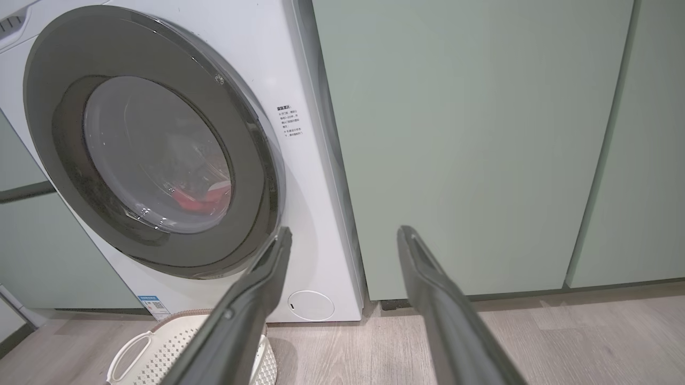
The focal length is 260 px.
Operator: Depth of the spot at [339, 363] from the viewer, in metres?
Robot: It's 0.615 metres away.
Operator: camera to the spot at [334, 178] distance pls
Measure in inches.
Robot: Somewhere near 19.1 inches.
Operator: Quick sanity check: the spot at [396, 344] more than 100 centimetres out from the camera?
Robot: no
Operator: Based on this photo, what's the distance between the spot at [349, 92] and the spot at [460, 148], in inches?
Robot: Just about 8.0 inches.
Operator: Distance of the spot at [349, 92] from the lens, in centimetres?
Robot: 40.7 centimetres from the camera.
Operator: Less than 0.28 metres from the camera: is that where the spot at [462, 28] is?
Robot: no
